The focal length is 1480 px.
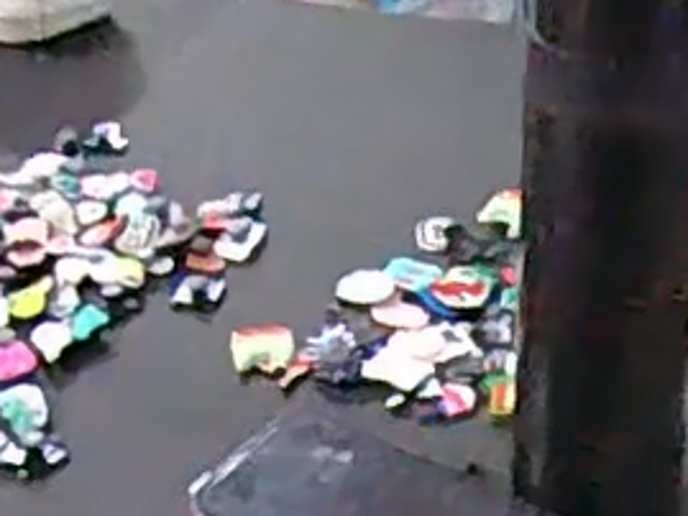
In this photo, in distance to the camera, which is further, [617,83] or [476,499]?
[476,499]

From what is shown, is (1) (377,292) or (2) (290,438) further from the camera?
(1) (377,292)

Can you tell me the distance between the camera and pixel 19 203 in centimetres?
78.5

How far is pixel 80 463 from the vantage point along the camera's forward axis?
0.622 meters

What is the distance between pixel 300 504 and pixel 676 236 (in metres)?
0.181

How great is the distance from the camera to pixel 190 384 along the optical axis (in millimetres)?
662

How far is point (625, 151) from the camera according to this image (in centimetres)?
51.1

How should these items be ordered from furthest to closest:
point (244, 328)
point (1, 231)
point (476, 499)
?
point (1, 231)
point (244, 328)
point (476, 499)

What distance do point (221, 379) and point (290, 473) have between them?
7.5 cm

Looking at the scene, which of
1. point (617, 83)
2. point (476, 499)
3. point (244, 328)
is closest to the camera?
point (617, 83)

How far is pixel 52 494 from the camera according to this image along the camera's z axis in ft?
2.007

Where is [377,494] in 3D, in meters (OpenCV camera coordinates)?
(0.013, 0.094, 0.591)

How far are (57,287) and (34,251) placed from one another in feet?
0.114

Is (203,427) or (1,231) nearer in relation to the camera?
(203,427)

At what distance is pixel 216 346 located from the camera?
0.688m

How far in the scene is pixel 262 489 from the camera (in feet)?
1.955

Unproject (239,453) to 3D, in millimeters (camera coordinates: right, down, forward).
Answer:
(-44, 82, 617)

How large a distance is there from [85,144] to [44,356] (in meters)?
0.202

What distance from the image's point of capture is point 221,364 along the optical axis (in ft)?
2.212

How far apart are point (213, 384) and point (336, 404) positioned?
57mm

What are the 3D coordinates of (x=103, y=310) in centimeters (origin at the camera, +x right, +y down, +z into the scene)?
(-11.6, 2.5, 71.0)

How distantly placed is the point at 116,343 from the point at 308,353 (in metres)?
0.091

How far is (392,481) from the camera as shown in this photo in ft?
1.957
